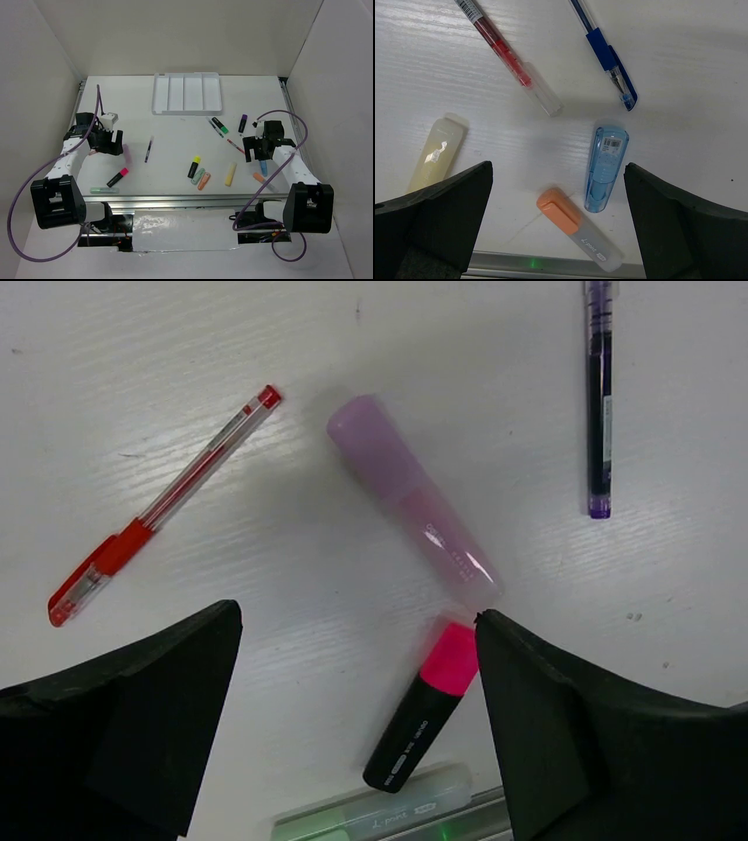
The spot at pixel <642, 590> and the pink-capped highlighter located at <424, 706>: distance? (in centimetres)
13.5 centimeters

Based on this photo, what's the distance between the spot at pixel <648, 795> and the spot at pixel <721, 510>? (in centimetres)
23.8 centimeters

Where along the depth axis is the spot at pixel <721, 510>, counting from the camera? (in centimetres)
23.8 centimeters

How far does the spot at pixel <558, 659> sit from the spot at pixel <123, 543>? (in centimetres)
19.0 centimeters

